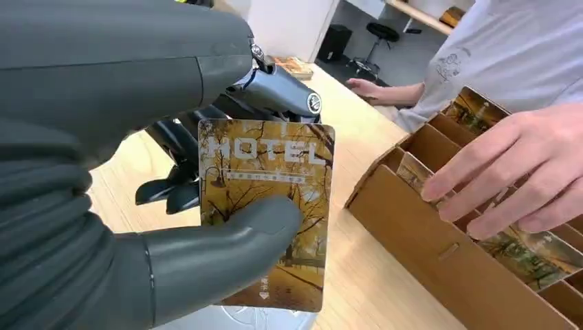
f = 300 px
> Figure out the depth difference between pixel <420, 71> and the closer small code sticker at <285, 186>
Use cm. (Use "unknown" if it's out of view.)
unknown
> Find the distance between pixel <488, 257> and the camera. Use cm.
21.6 cm
> Depth-wise, which is further back, pixel <266, 317> or pixel <389, 161>?
Pixel <389, 161>
> Locate a card box with one point. (Use "unknown" if it's out of view.)
<441, 254>
